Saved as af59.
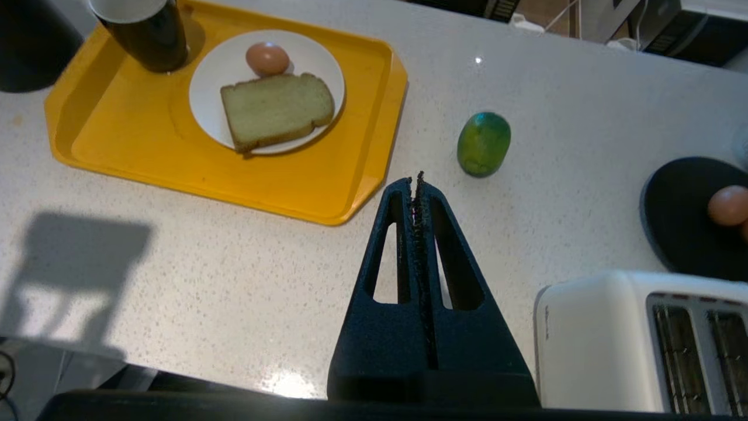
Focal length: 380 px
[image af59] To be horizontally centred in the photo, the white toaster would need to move left.
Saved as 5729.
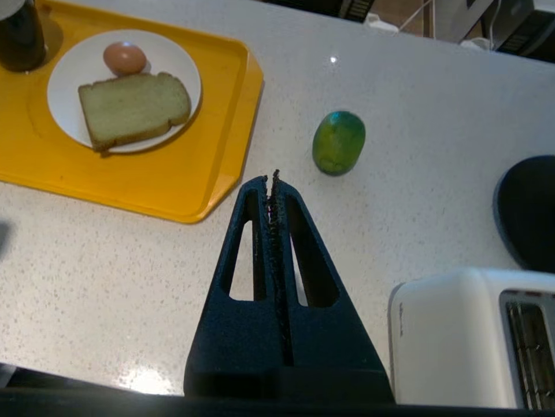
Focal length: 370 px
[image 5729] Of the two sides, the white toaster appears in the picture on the right.
